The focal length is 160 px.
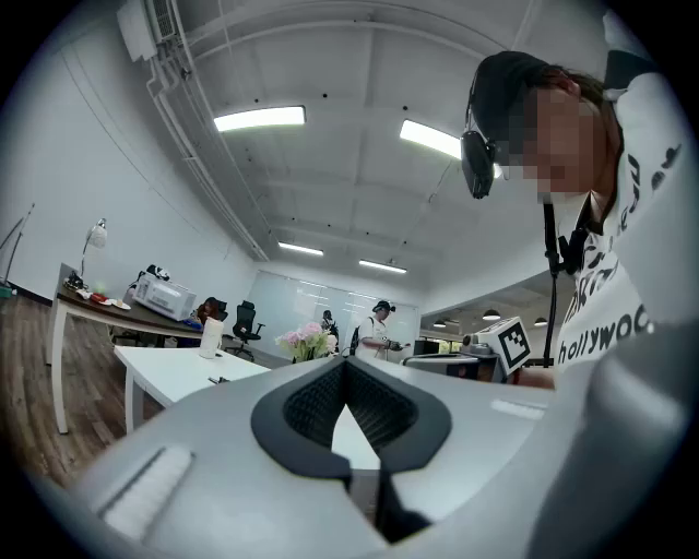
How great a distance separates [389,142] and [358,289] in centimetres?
388.9

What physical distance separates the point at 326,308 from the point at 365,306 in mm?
1179

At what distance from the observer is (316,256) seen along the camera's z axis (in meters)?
5.31

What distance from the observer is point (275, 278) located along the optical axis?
194.26 inches

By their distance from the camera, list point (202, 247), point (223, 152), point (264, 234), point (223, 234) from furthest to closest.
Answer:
point (264, 234) → point (223, 234) → point (202, 247) → point (223, 152)

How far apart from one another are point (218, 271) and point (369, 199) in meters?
4.09

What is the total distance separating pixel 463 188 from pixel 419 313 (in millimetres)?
3779

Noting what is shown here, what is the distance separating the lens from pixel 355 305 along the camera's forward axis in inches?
192.50

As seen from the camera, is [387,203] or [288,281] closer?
[387,203]

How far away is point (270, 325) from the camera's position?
4399 millimetres

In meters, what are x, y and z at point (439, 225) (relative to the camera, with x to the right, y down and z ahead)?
(2.022, -1.184, 3.355)

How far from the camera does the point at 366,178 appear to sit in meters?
2.71

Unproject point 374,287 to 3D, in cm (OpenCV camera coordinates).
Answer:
(76.0, 31.3, 512.6)

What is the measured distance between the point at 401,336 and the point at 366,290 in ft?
5.81

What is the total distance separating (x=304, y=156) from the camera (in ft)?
8.08

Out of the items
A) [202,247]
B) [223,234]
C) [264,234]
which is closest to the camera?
[202,247]

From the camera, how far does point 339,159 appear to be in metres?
2.44

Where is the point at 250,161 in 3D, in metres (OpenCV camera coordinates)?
(-2.003, -2.364, 2.611)

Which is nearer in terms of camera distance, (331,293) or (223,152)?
(223,152)

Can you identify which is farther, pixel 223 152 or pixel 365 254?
pixel 365 254

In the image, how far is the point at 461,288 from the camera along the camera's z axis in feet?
11.50

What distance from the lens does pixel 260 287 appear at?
4.78 meters

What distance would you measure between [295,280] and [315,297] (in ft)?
2.77
